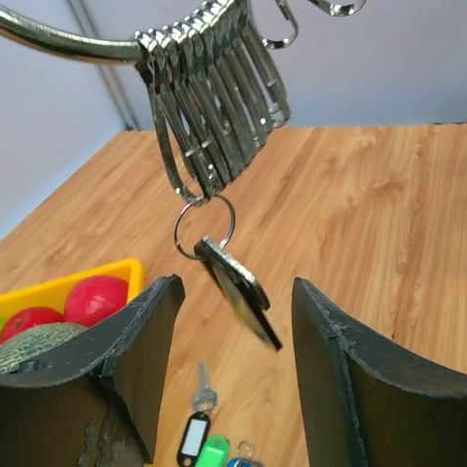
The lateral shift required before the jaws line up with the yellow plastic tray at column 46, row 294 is 215 mm to the left.
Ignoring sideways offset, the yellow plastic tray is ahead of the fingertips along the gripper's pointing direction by 169 mm.
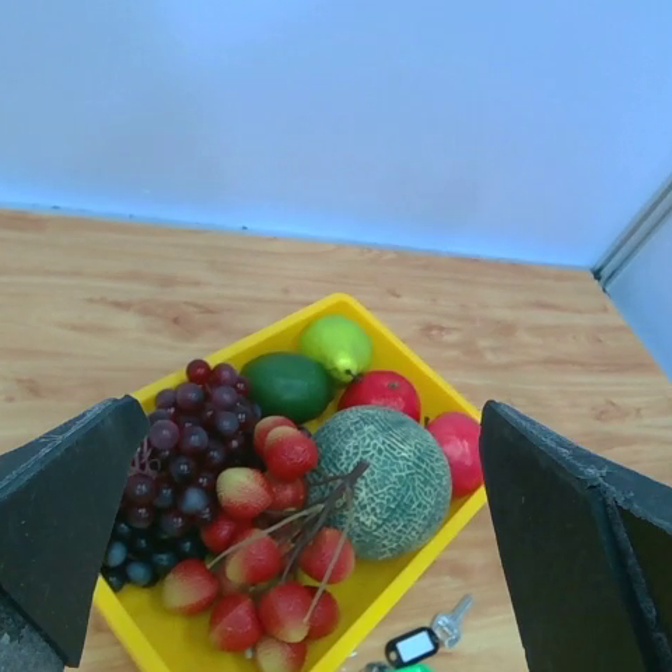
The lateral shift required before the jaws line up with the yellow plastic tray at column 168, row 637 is 96 mm to the left.
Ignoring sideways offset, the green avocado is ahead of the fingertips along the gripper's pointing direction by 221 mm.
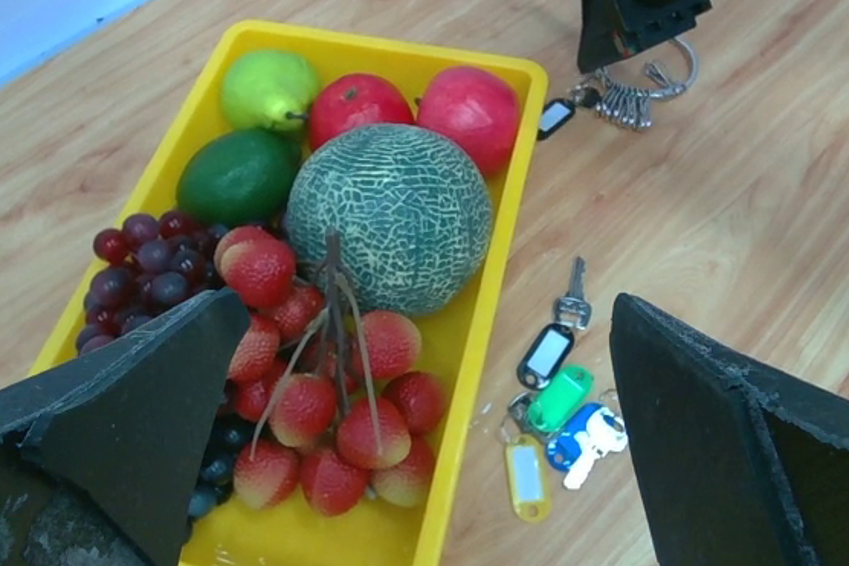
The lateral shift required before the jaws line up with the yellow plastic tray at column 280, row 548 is 80 mm to the left.
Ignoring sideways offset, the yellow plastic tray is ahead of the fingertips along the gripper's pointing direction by 12 mm.
